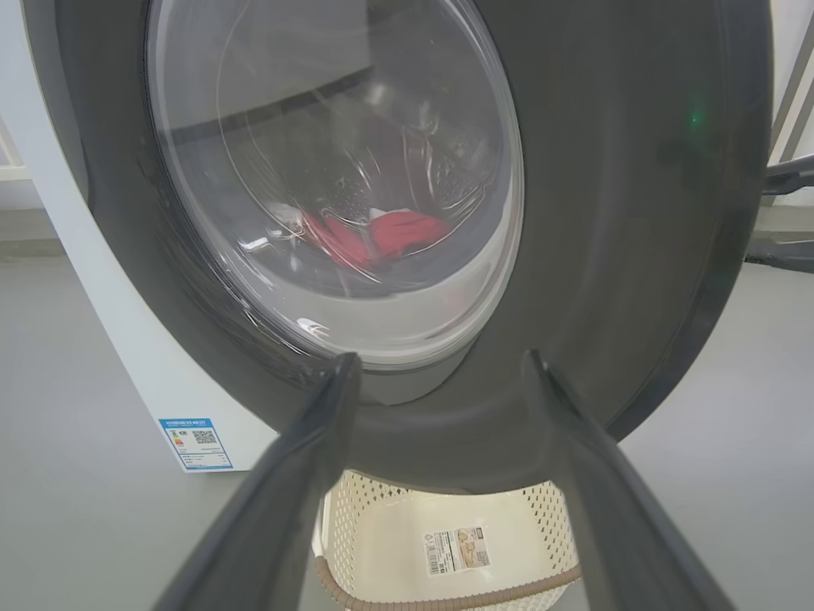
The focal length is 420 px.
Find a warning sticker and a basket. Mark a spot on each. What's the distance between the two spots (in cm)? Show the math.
Warning sticker: pixel (454, 548), depth ≈ 50.4 cm
Basket: pixel (417, 550), depth ≈ 50.3 cm
Offset in the image plane ≈ 4.6 cm
Depth offset = 50.4 - 50.3 = 0.1 cm
Straight-line distance = √(offset in the image plane² + depth offset²) = √(4.6² + 0.1²) = 4.6 cm
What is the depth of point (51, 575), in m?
0.476
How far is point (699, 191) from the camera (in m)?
0.147
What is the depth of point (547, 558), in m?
0.485
